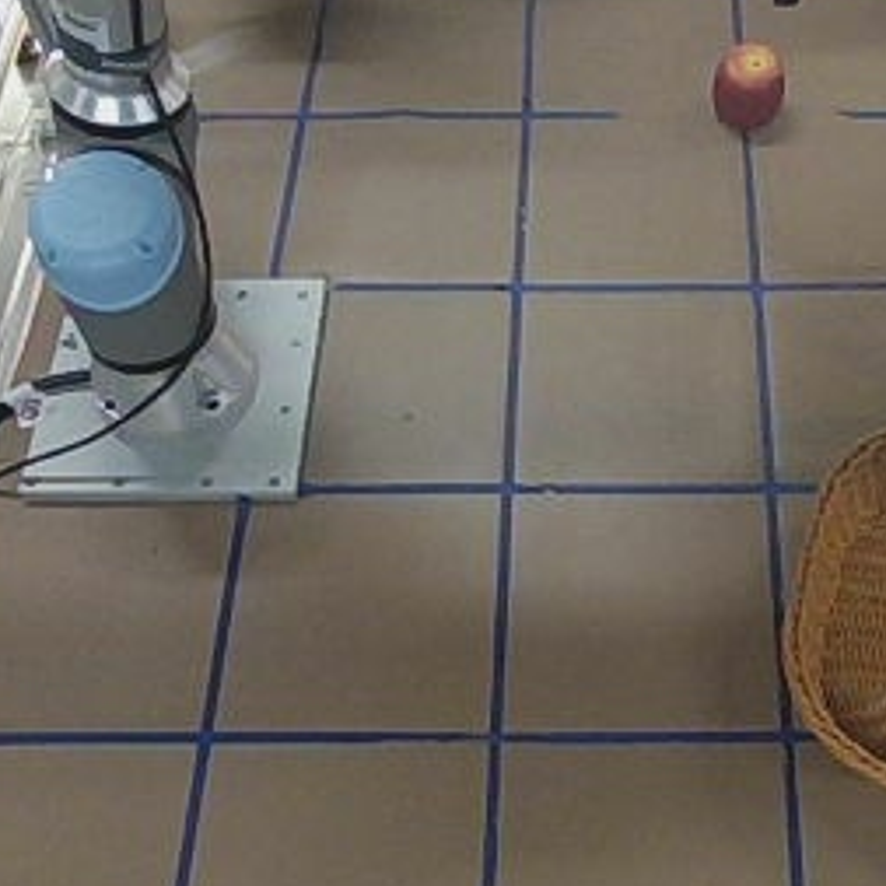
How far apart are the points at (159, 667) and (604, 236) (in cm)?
61.1
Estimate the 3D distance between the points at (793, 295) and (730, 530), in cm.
28.4
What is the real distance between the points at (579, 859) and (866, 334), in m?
0.588
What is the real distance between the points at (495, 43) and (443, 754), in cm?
86.0
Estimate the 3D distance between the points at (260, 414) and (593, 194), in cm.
42.3
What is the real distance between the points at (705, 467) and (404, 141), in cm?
52.5
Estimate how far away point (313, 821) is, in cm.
103.2
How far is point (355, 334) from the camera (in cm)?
127.0
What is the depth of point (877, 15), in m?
1.499
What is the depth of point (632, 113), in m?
1.421
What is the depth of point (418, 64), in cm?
145.7
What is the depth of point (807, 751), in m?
1.051
